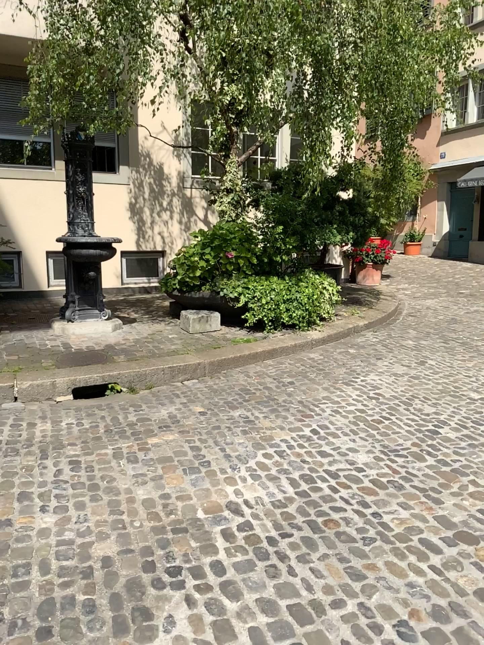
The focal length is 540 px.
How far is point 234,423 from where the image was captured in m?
3.65

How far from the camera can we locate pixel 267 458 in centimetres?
312

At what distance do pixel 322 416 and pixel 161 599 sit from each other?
2090 mm

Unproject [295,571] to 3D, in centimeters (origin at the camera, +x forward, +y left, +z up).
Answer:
(213, -21, -99)

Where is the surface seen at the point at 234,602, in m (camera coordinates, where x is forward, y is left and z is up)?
(1.96, 0.03, -1.02)

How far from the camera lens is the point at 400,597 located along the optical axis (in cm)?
200

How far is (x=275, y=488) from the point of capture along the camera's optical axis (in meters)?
2.77

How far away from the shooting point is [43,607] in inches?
74.6

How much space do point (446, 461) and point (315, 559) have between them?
1.29m

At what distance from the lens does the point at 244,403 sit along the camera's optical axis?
409cm

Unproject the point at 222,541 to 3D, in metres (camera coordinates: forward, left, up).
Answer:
(2.31, 0.09, -0.95)

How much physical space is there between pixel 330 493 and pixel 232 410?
131 centimetres

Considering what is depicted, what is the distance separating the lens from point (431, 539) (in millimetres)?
2363

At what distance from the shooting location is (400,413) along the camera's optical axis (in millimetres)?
3914

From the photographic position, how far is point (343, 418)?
3.78 meters
